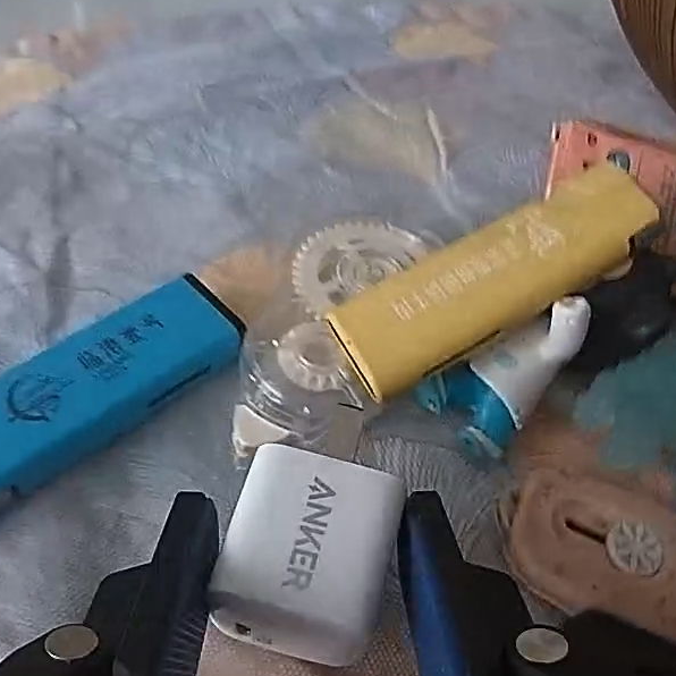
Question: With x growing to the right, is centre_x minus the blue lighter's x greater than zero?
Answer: Yes.

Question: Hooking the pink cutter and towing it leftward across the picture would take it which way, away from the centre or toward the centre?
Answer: Toward the centre.

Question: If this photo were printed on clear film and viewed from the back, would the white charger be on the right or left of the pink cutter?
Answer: Right.

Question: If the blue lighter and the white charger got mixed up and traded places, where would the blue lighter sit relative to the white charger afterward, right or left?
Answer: Right.

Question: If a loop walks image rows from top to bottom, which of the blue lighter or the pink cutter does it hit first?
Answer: The blue lighter.

